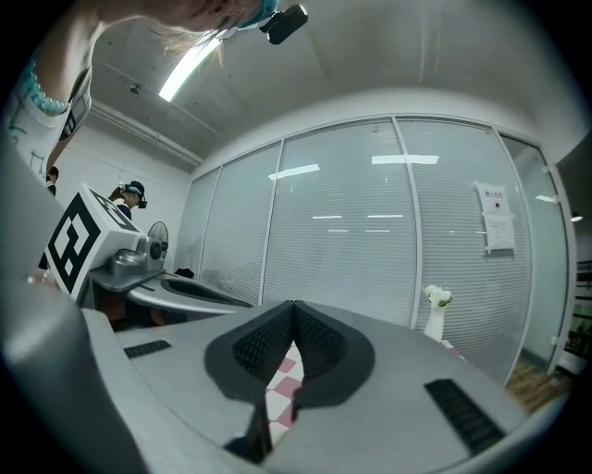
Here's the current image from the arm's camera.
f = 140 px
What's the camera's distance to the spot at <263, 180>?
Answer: That's 133.6 centimeters.
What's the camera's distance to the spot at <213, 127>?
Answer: That's 222.2 centimeters.
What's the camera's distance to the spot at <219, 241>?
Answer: That's 146.2 centimeters.
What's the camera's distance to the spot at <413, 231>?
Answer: That's 69.8 centimeters.
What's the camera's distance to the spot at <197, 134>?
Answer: That's 226.9 centimeters.
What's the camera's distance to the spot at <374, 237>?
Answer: That's 80.2 centimeters.
